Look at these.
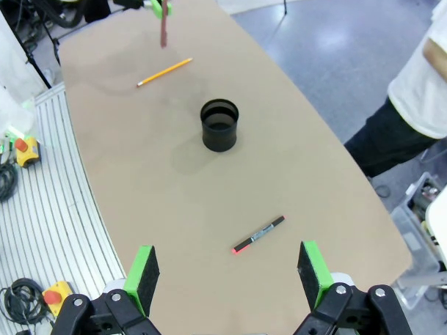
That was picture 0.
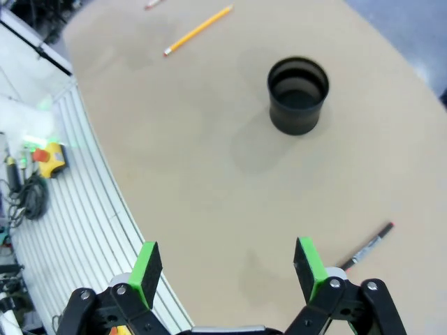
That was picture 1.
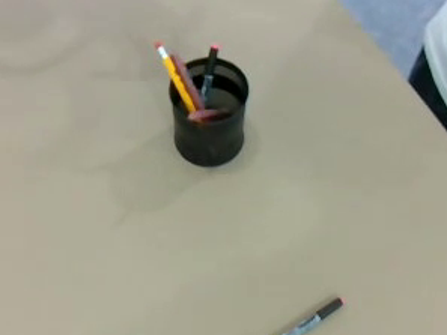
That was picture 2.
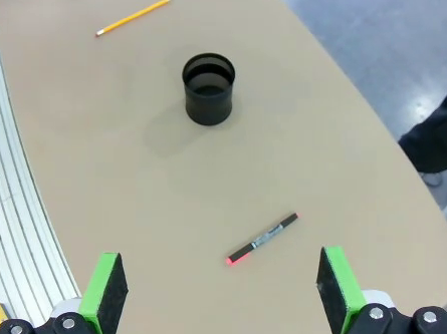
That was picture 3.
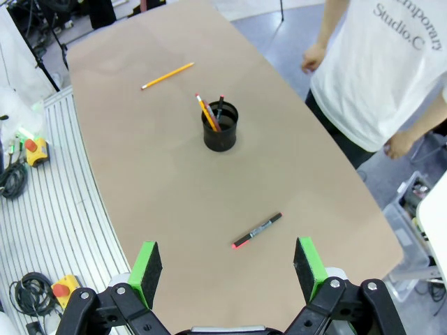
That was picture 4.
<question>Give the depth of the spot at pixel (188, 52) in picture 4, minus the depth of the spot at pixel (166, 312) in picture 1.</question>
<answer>23.1cm</answer>
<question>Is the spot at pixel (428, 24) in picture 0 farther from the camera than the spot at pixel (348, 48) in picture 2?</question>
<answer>yep</answer>
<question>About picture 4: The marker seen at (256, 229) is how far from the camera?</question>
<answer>54.5cm</answer>
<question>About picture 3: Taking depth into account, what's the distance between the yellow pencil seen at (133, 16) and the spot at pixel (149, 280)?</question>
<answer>52.4cm</answer>
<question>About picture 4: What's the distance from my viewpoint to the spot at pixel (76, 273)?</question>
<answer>63.3cm</answer>
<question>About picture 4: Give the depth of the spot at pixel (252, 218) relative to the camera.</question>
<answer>56.5cm</answer>
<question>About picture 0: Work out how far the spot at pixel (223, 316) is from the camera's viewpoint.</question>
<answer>48.3cm</answer>
